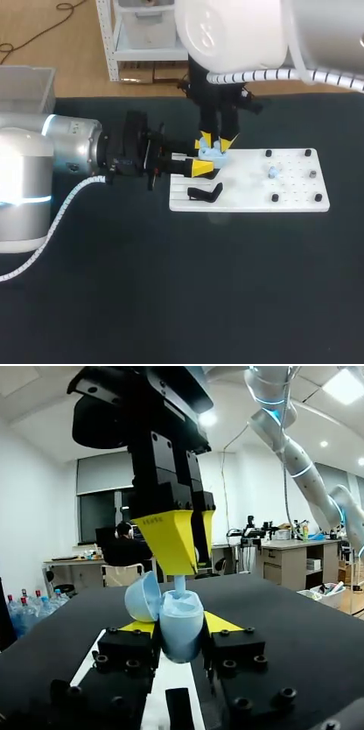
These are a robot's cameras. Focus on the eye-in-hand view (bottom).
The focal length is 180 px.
The depth of the spot at (115, 462) exceeds that of the spot at (319, 536) by 3.2 ft.
From the camera's viewpoint, the closer of the open blue case at (180, 614) and the spot at (68, 509) is the open blue case at (180, 614).
Of the spot at (307, 570) and the spot at (170, 548), the more distant from the viewpoint is the spot at (307, 570).
Measured from the camera, the earbud at (179, 584) is 0.4 ft away.
Between the spot at (248, 408) and the spot at (163, 550), the one lying at greater depth is the spot at (248, 408).
